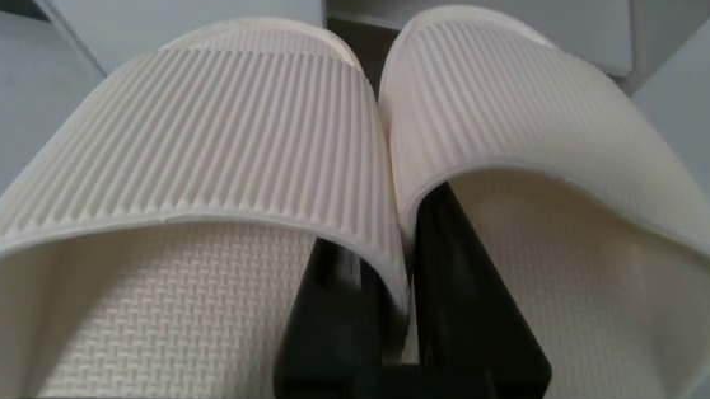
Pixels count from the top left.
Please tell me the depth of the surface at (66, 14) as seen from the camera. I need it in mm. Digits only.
405

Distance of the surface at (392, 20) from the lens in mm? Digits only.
422

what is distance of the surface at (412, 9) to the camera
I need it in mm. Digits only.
427

